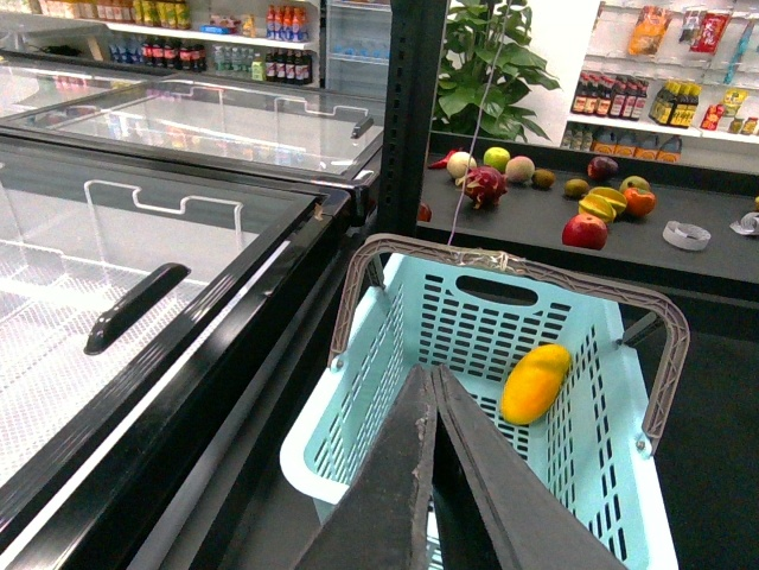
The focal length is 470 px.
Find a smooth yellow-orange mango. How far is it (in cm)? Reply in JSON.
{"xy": [536, 379], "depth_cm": 61.4}
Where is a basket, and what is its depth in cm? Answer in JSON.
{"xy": [591, 448], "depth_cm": 47.9}
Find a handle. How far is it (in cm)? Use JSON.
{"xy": [151, 290], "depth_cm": 57.0}
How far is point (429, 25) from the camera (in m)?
0.742
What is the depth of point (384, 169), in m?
0.874
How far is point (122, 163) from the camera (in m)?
0.963
